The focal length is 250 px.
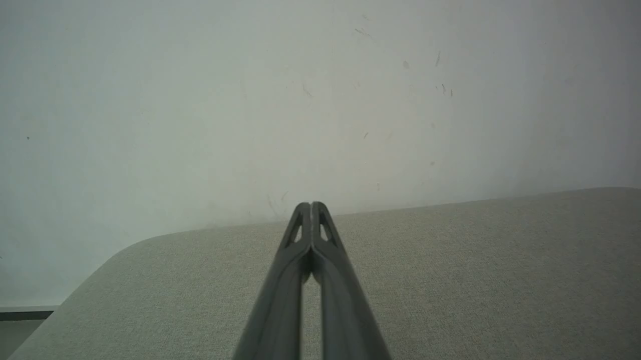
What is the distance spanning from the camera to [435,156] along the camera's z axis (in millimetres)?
561

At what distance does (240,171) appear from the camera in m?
0.56

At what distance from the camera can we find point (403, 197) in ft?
1.97

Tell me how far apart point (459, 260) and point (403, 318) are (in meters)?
0.12

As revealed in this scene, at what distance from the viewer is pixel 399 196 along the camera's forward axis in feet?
1.97

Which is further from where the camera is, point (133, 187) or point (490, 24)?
point (133, 187)

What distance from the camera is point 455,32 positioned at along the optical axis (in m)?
0.46

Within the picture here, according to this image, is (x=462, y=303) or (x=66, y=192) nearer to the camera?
(x=462, y=303)

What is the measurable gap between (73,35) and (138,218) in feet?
1.37

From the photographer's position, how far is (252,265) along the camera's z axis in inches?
13.49

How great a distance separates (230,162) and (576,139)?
810 mm

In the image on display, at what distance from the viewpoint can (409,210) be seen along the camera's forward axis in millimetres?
451

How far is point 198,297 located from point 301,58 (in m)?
0.43

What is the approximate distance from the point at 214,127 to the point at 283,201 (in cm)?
22.9

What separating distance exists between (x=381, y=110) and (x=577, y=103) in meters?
0.44

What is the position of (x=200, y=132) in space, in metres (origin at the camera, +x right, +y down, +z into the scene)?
(-0.257, -0.092, 0.527)

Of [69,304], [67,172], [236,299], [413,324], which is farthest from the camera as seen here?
[67,172]

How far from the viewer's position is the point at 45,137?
52.0 cm

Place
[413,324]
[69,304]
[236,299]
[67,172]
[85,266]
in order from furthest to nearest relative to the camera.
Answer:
[85,266]
[67,172]
[69,304]
[236,299]
[413,324]

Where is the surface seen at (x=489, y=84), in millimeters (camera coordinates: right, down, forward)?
(353, -189, 500)

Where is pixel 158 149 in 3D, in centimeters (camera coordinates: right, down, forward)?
(-35.7, -5.7, 53.9)

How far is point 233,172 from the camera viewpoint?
0.56m

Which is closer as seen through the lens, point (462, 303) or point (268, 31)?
point (462, 303)
